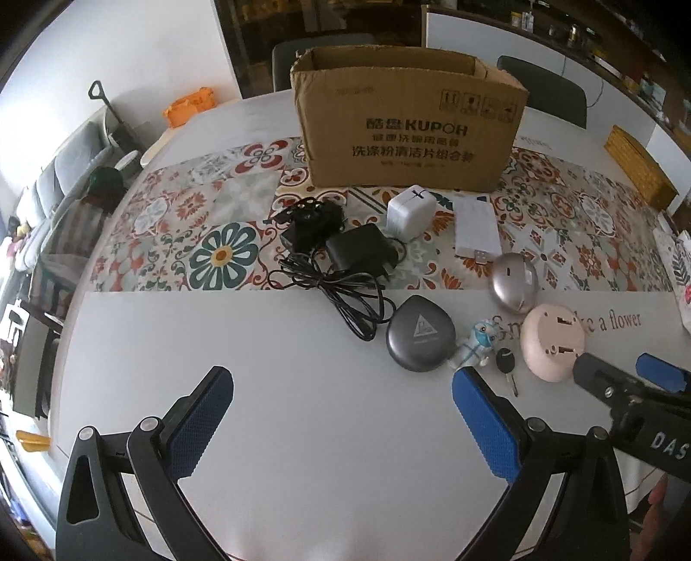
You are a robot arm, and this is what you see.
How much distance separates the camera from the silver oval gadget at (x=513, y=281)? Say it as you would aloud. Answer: Twenty centimetres.
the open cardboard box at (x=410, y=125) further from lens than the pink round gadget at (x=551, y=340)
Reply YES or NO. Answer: YES.
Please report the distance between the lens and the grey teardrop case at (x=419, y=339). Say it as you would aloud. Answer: Nineteen centimetres.
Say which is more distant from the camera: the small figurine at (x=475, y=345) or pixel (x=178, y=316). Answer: Pixel (x=178, y=316).
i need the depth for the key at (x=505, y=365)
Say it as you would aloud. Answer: Nineteen centimetres.
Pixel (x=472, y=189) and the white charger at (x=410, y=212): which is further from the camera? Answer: Pixel (x=472, y=189).
